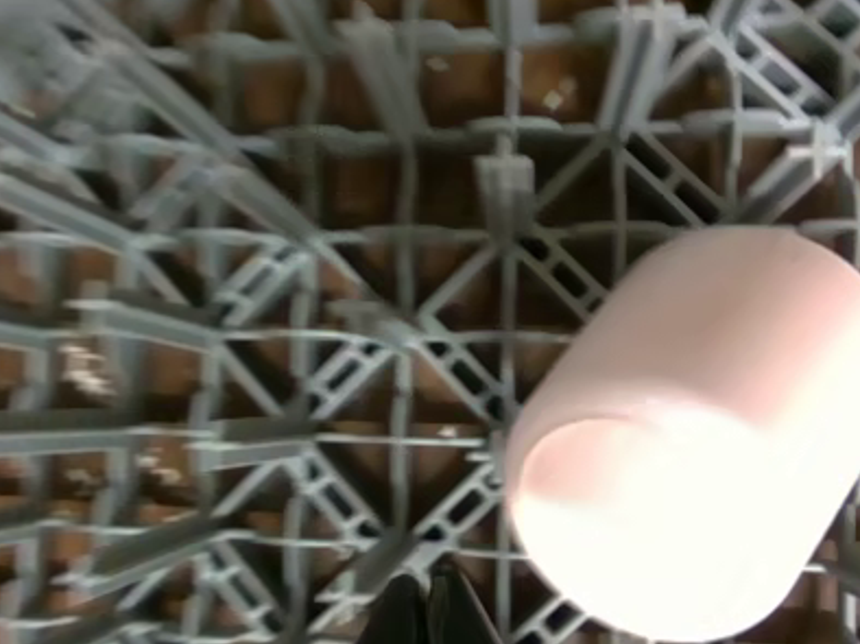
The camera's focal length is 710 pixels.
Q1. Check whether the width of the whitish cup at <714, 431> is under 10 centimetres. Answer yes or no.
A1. Yes.

